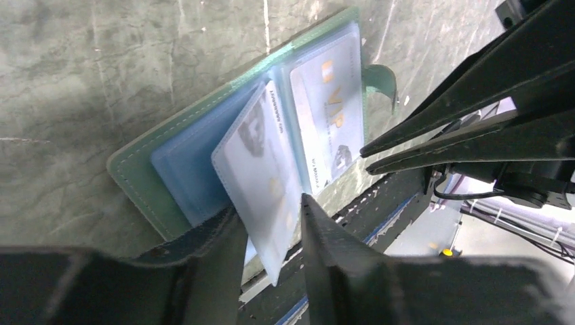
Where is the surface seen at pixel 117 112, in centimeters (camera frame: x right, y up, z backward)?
(-6.0, 1.8, -10.3)

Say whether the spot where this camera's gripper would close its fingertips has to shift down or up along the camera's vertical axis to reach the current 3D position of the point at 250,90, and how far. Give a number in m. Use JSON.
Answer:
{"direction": "up", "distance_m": 0.051}

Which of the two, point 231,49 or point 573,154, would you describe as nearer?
point 573,154

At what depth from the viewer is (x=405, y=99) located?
0.901ft

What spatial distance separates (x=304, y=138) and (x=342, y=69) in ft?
0.149

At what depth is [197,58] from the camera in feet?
0.384

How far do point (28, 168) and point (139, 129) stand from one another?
0.035 metres

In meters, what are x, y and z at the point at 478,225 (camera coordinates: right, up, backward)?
(0.610, -0.196, -0.924)

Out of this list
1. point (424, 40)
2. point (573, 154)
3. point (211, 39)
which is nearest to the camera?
point (573, 154)

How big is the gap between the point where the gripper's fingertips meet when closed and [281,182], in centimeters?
1.0

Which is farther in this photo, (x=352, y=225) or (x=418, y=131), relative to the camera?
(x=352, y=225)

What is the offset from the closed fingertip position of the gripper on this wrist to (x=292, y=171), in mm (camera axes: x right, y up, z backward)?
(9, 13, -20)

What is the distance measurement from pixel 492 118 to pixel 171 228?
0.458ft

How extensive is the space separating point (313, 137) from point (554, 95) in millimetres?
104

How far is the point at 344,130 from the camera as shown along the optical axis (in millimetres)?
190

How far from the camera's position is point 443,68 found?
0.320 m

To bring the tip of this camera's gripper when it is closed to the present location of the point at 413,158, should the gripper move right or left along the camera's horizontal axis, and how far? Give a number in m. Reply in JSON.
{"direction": "right", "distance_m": 0.062}

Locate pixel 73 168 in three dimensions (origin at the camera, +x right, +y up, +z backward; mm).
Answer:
(-72, -1, -98)

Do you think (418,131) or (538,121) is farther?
(418,131)

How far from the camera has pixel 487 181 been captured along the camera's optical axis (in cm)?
41.1

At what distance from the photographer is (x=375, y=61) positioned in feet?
0.705

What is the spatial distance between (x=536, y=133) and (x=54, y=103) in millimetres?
154

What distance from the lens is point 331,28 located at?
16.5 centimetres

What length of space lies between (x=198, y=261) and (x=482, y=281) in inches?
2.11

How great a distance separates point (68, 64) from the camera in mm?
88

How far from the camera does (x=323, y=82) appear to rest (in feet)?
0.525

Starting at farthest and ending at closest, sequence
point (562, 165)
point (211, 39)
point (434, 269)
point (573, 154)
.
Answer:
point (562, 165)
point (211, 39)
point (573, 154)
point (434, 269)
